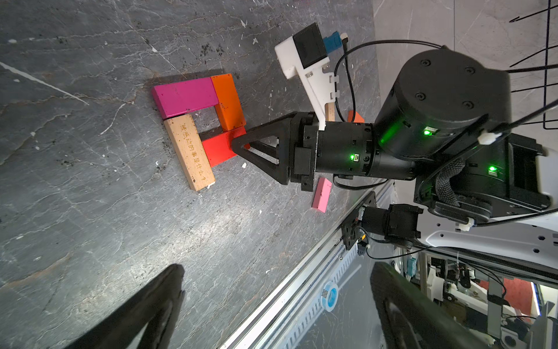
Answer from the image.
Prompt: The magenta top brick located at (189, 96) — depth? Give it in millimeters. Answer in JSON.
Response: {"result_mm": 204}

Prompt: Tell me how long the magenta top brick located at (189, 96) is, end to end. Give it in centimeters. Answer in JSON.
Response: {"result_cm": 6.1}

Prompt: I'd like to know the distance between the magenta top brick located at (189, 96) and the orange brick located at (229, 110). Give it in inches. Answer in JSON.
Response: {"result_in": 1.9}

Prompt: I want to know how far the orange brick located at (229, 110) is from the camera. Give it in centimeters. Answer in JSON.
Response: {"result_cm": 23.7}

